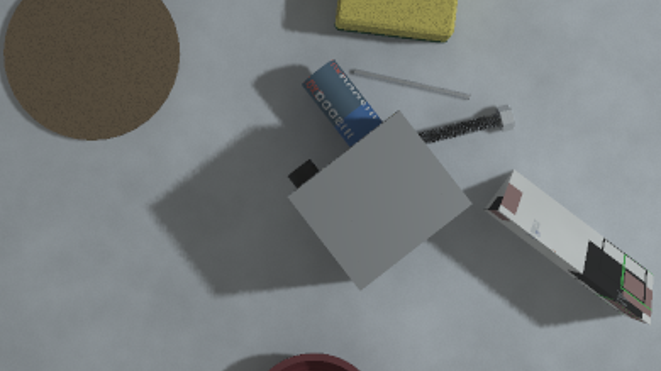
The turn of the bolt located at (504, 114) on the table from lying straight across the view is 14°.
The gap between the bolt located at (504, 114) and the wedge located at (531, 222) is 1 inch.
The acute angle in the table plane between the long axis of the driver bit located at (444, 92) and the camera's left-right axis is 13°.
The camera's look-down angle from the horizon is 89°.
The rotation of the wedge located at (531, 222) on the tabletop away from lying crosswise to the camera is 37°.
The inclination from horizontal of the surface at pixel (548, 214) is 59°.
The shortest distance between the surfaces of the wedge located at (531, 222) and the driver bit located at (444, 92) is 2 inches.
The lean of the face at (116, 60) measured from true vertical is 90°.
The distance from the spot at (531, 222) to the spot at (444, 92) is 4 inches.
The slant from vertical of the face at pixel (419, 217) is 90°.
